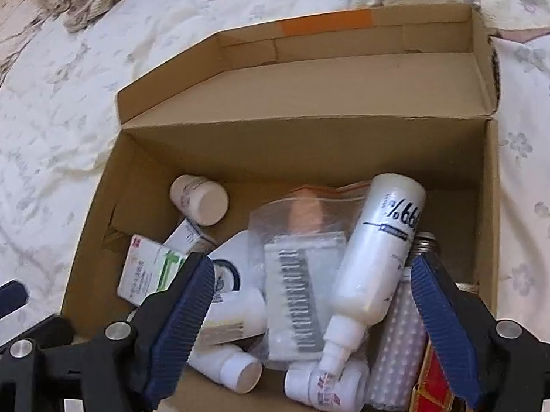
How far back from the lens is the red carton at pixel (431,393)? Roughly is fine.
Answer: 6 in
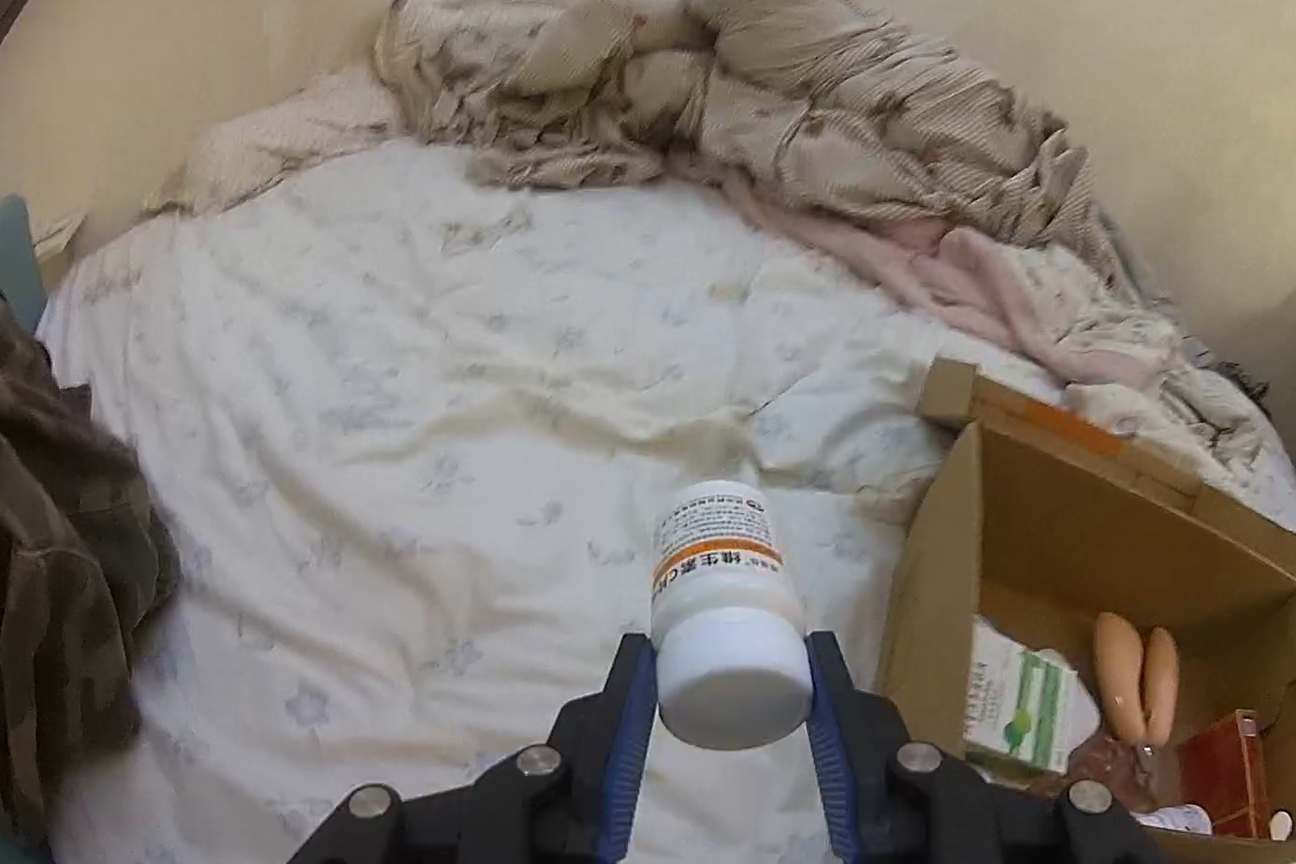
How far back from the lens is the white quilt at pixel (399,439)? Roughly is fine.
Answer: 13 in
